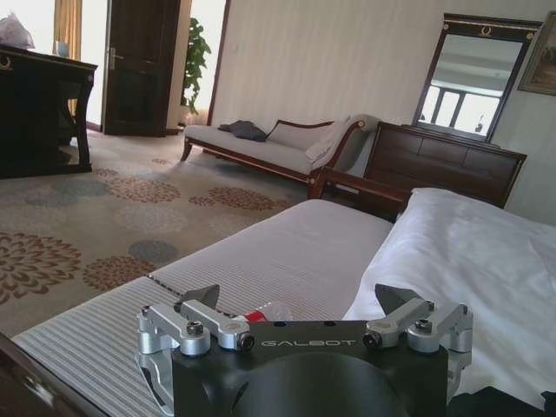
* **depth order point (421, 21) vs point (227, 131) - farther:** point (227, 131)
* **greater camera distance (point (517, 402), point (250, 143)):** point (250, 143)
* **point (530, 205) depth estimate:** 10.0 ft
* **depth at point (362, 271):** 3.3 ft
